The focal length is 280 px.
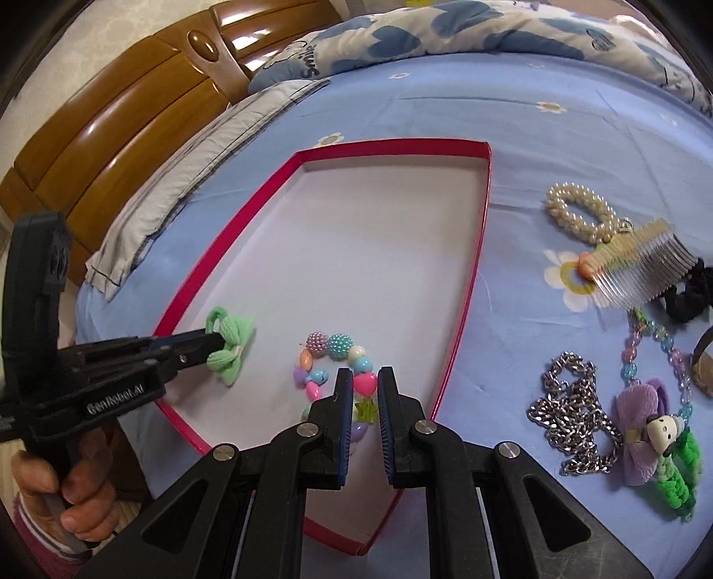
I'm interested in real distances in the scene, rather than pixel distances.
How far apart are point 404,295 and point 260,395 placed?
108 millimetres

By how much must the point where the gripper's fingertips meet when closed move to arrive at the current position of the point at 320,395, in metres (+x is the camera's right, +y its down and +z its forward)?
(-0.024, 0.012, 0.014)

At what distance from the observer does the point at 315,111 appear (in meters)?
0.445

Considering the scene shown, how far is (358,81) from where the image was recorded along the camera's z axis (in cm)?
49.4

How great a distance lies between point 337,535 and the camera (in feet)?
0.317

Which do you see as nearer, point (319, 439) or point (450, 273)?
point (319, 439)

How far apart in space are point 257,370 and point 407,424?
11.6cm

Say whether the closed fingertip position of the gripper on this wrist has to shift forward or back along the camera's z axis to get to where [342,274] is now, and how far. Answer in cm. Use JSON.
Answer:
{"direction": "forward", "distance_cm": 5.9}

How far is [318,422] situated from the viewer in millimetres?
85

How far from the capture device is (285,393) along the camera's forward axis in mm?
151

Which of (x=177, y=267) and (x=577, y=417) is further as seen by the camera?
(x=177, y=267)

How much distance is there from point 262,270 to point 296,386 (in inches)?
4.44

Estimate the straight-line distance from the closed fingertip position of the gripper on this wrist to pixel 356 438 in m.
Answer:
0.029

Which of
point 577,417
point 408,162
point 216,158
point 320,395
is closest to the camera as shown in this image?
point 577,417

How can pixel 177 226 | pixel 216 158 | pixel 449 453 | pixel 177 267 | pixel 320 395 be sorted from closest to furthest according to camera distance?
1. pixel 449 453
2. pixel 320 395
3. pixel 177 267
4. pixel 177 226
5. pixel 216 158

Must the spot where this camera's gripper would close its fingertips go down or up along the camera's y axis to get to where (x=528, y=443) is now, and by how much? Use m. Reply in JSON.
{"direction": "down", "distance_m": 0.027}

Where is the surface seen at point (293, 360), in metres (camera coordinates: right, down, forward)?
(-0.042, 0.033, 0.161)

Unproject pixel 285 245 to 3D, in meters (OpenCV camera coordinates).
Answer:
(-0.067, -0.053, 0.228)

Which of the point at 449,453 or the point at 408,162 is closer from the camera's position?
the point at 449,453

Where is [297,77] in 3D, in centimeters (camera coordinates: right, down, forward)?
(-20.2, -71.8, 62.0)

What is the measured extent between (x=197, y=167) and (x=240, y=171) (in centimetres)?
14.8

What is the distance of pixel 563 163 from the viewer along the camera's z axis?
0.180 metres

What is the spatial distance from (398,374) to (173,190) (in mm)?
544

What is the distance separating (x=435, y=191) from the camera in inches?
8.15

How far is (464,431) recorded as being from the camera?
0.367 ft

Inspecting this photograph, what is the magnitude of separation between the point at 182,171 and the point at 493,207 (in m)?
0.562

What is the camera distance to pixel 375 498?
10.5cm
